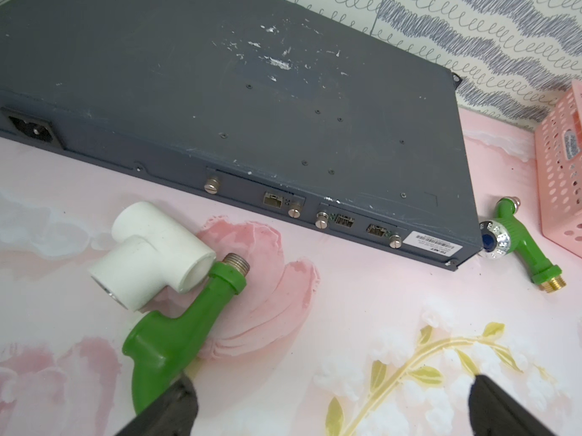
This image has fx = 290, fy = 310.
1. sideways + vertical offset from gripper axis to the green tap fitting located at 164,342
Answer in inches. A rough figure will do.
left: 4 inches, then down: 2 inches
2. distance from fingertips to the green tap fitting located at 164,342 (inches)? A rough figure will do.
around 5 inches
